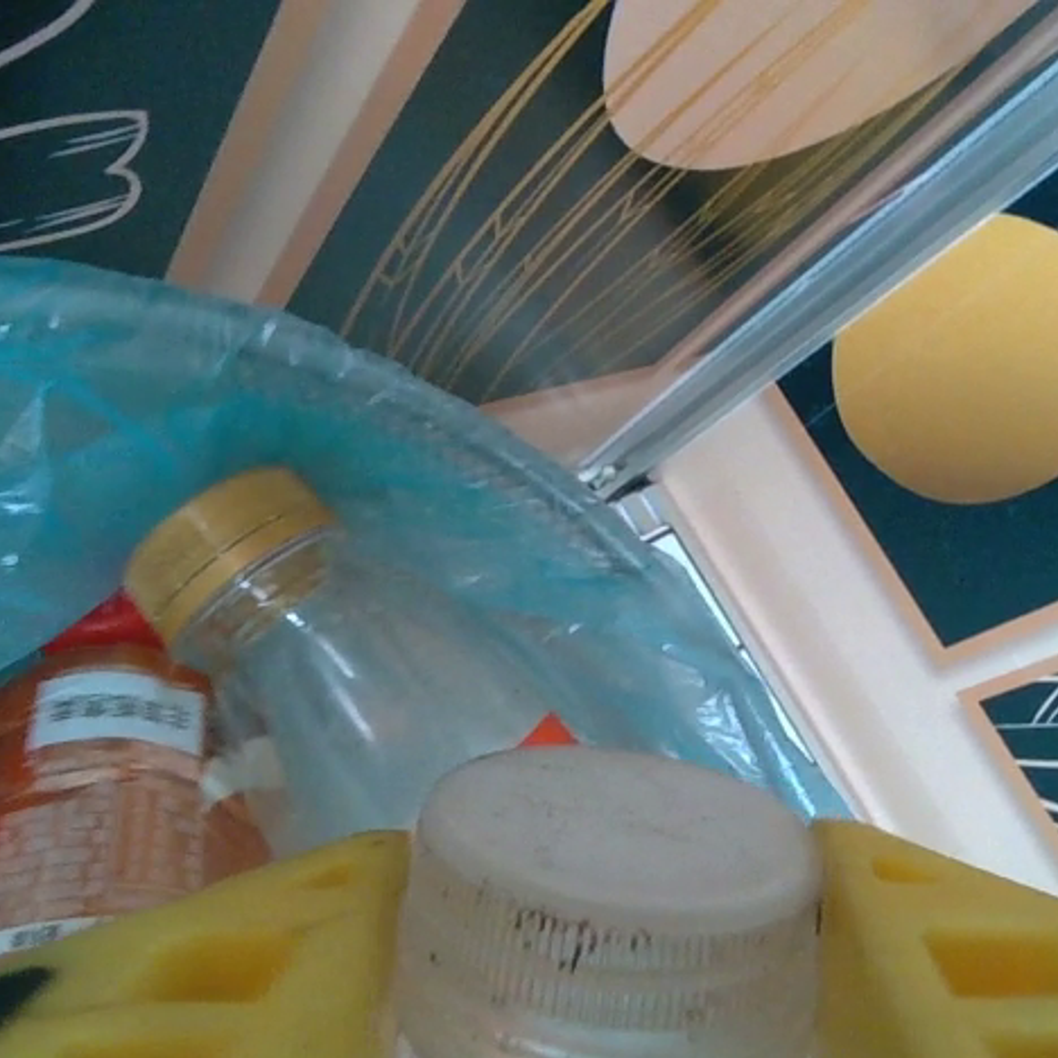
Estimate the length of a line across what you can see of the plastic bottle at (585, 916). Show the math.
Physical span ≈ 3.8 cm
Edges: (401, 916), (817, 916)
Span in the image = 817 - 401 = 416 px
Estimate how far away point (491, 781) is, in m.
0.093
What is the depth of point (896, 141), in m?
0.421
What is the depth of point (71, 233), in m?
0.188
